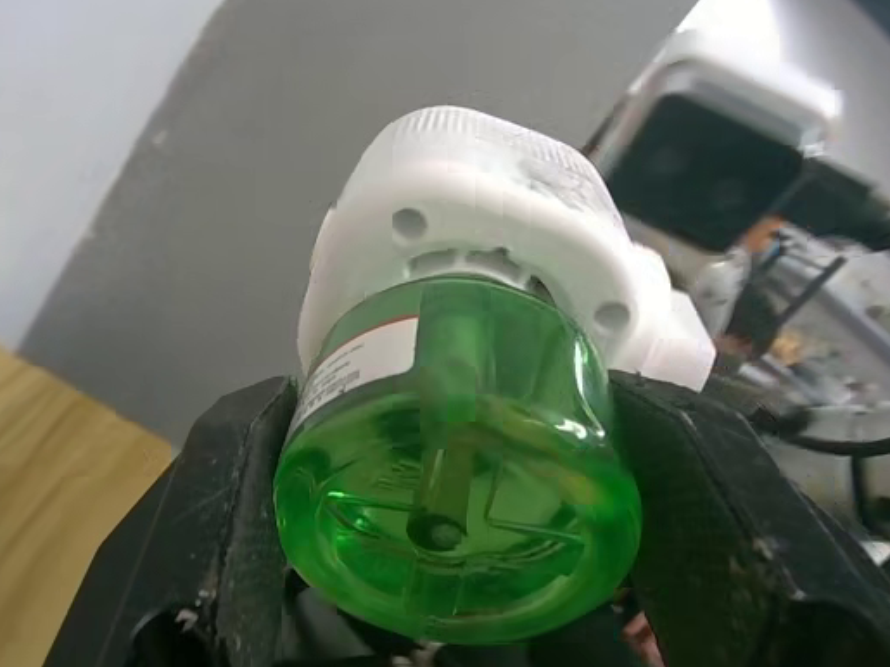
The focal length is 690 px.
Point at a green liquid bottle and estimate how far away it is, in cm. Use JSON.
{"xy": [455, 495], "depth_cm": 7.8}
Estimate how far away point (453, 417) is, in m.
0.072
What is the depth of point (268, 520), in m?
0.078
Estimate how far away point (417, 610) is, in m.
0.089
